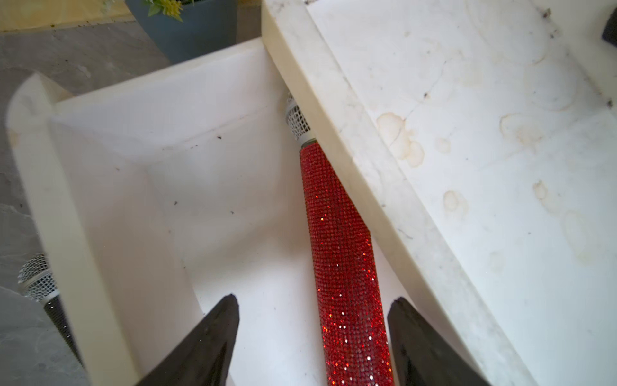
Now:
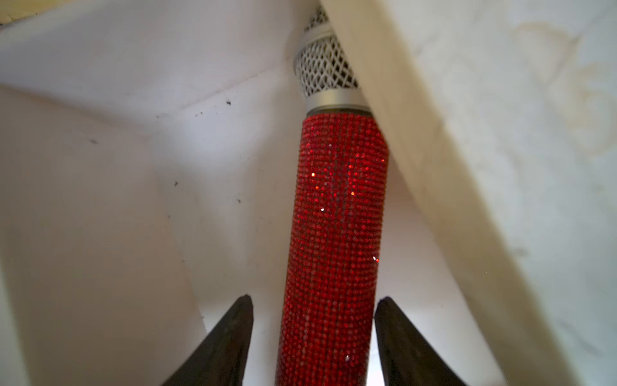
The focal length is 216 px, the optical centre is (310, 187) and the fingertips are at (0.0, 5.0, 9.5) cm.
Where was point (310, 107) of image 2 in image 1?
[303, 141]
